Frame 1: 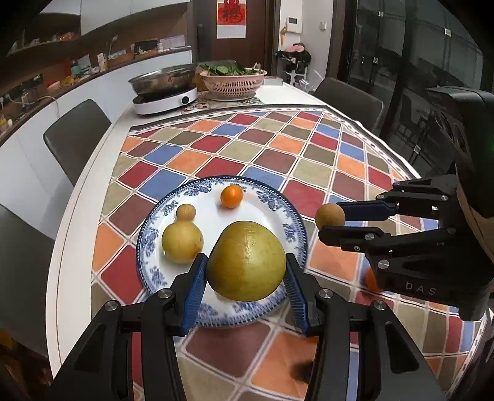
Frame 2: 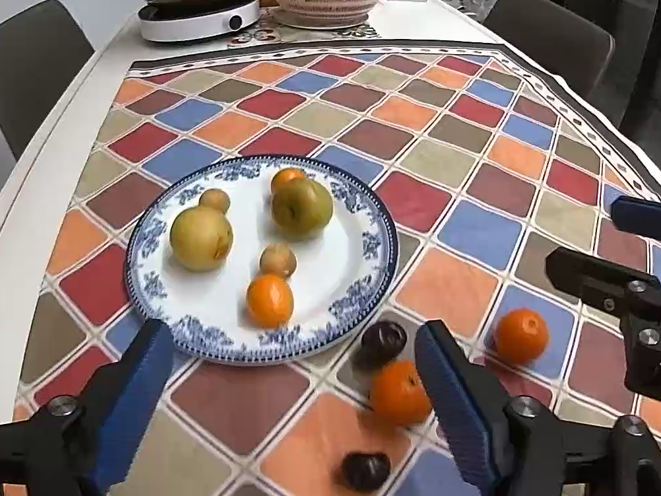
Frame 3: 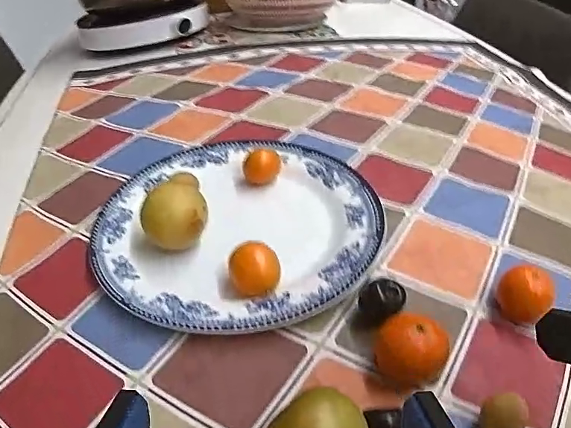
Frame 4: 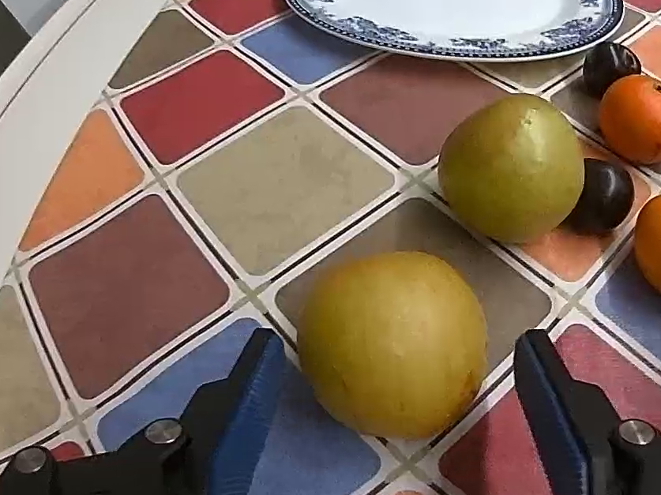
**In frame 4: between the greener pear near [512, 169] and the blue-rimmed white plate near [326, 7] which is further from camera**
blue-rimmed white plate

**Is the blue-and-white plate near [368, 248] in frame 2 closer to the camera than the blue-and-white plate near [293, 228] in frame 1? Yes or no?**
no

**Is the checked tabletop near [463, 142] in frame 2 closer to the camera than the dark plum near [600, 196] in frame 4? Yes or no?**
no

